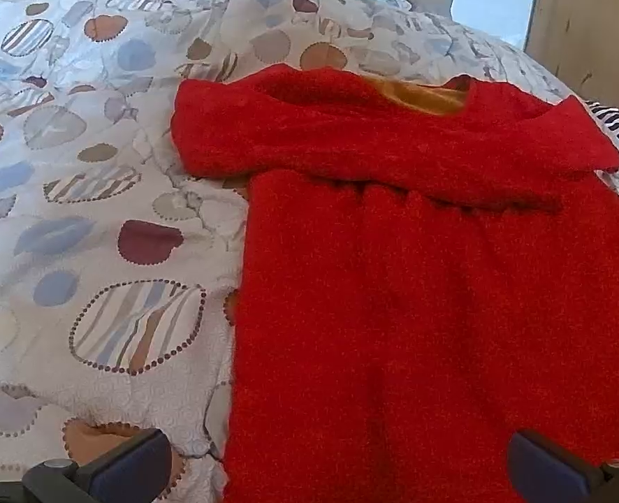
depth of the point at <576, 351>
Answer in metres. ~0.260 m
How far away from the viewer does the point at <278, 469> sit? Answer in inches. ~8.4 in
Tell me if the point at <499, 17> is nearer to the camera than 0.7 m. no
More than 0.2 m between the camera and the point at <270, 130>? yes
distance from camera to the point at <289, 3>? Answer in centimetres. ~73.8 cm
